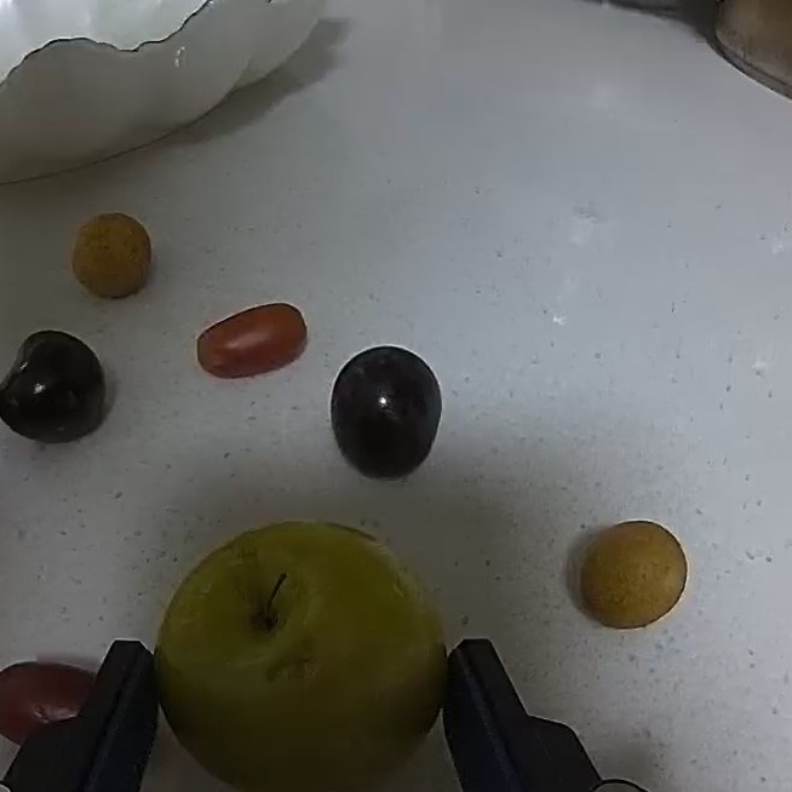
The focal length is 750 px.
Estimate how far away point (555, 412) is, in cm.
18.6
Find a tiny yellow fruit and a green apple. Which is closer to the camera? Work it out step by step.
Tiny yellow fruit: pixel (636, 566), depth ≈ 13.7 cm
Green apple: pixel (299, 648), depth ≈ 9.5 cm
Depths: 9.5 < 13.7
Answer: green apple
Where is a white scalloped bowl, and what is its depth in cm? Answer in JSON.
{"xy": [70, 52], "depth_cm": 20.7}
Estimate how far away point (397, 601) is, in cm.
10.1
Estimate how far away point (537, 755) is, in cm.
8.0
